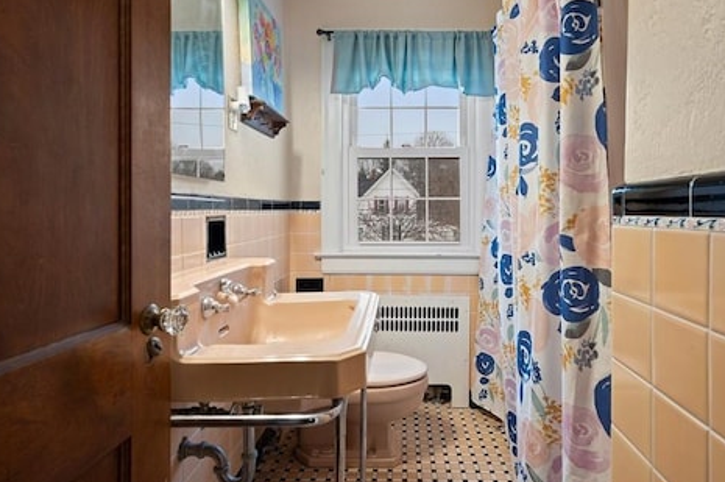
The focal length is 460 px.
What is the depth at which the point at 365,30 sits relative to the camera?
95.9 inches

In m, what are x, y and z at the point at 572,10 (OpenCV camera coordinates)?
(0.55, -0.60, 1.10)

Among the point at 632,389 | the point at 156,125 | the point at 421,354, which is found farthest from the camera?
the point at 421,354

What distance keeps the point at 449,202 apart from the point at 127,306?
2.02m

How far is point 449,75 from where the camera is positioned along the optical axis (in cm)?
239

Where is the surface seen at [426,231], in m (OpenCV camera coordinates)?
(0.37, -0.06, 2.59)

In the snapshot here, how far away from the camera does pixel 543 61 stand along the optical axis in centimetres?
129

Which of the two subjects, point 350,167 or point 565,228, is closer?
point 565,228

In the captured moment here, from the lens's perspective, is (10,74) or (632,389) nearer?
(10,74)

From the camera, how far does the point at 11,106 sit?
555mm

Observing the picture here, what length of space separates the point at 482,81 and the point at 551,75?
45.4 inches

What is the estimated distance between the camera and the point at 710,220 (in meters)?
0.47

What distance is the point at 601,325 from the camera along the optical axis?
3.69ft

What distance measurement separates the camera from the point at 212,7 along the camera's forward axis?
150cm

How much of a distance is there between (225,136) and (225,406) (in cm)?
89

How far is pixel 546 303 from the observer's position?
1.34 metres

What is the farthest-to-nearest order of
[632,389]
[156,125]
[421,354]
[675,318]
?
1. [421,354]
2. [156,125]
3. [632,389]
4. [675,318]

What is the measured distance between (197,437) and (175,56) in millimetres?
1099

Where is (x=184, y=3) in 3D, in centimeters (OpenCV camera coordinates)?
(-50, -68, 133)

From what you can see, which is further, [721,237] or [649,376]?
[649,376]

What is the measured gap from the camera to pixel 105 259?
0.73 m

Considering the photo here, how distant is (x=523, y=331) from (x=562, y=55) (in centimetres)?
89

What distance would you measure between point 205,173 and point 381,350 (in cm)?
138
